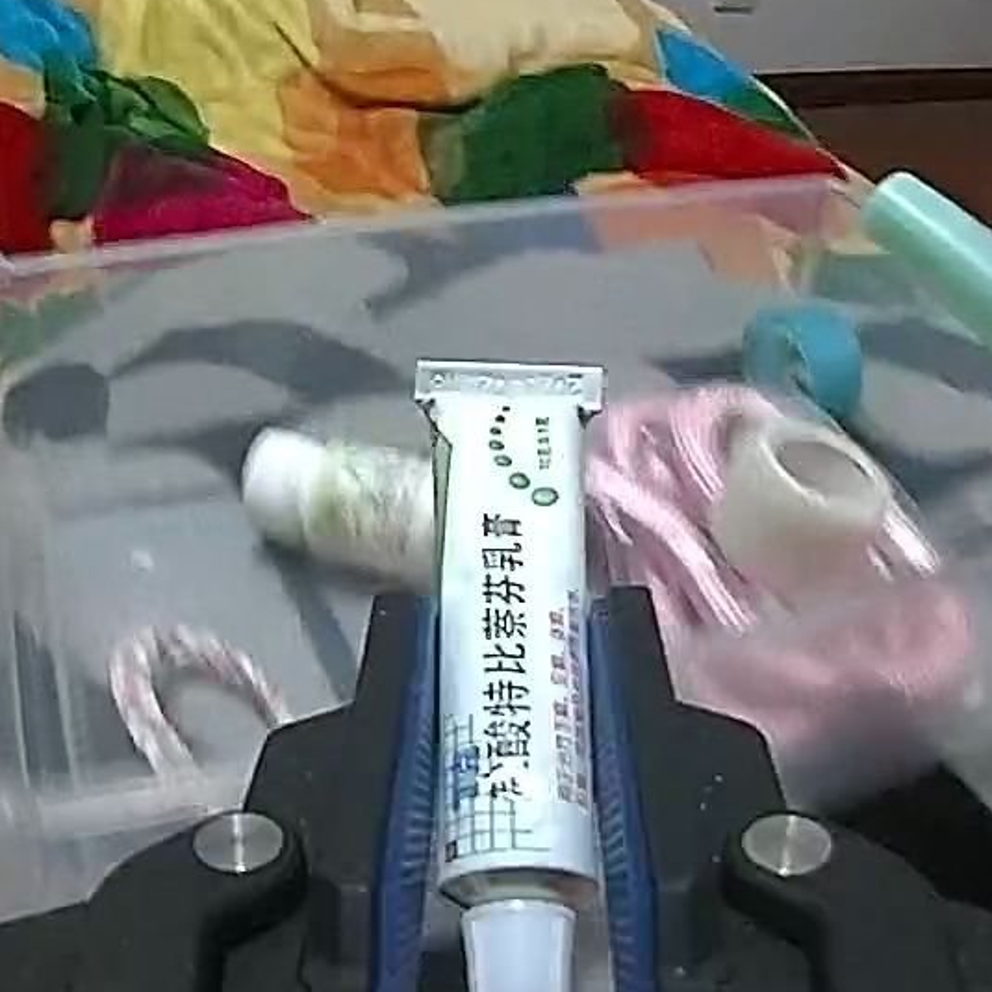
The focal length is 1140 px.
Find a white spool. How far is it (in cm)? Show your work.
Location: (332, 494)
Edges: (328, 567), (350, 441)
Apparent size = √((350 − 328)² + (567 − 441)²) = 128 px
True size ≈ 3.1 cm
Distance from the camera = focal length × true size ÷ apparent size = 1140 × 3.1 ÷ 128 = 27.6 cm
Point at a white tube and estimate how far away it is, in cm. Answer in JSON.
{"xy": [499, 494], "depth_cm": 13.0}
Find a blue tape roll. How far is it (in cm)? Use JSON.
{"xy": [800, 349], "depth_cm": 32.6}
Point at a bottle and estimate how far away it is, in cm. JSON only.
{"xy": [976, 253], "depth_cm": 15.5}
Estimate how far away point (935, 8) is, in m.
2.250
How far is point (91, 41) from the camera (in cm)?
75.3
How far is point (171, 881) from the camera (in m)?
0.073
